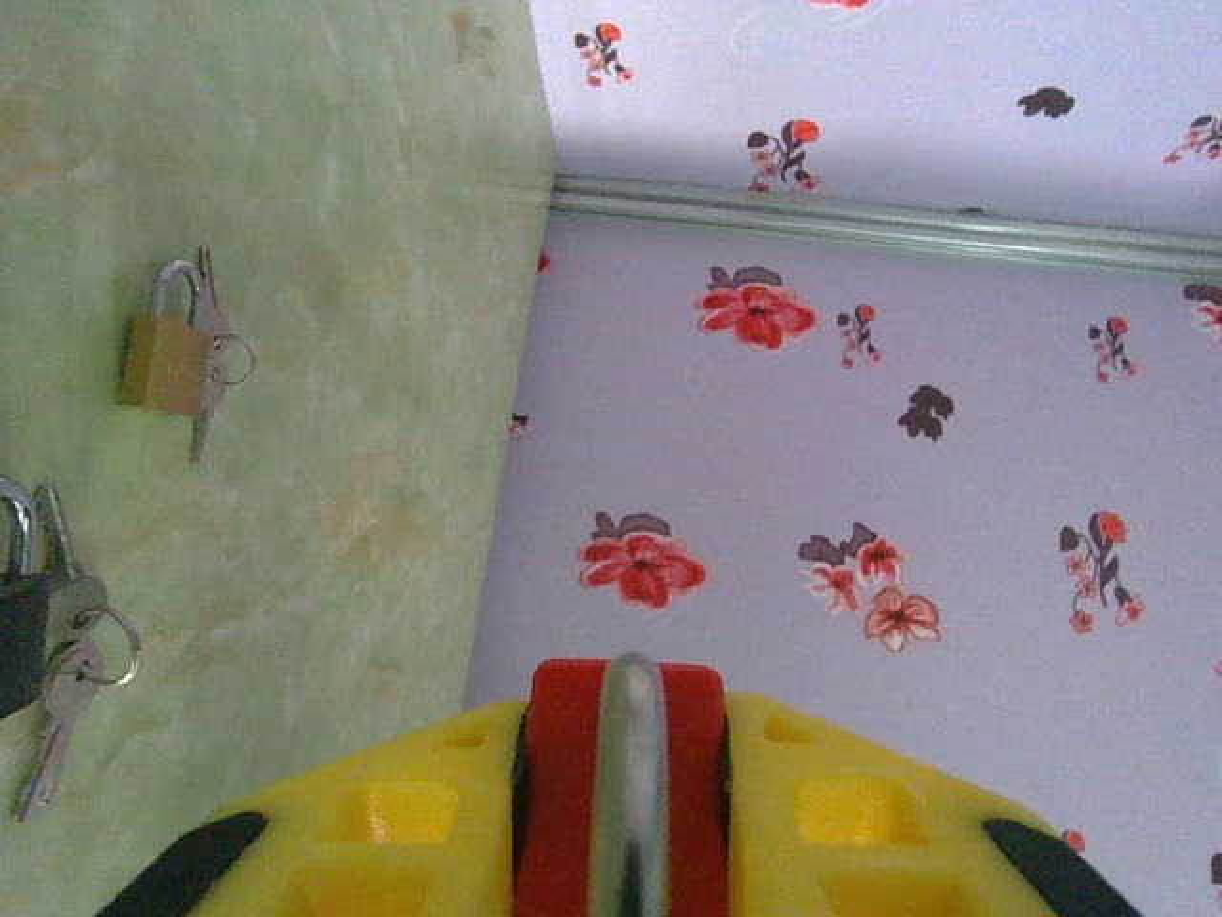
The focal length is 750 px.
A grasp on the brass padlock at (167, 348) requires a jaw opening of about 0.022 meters.
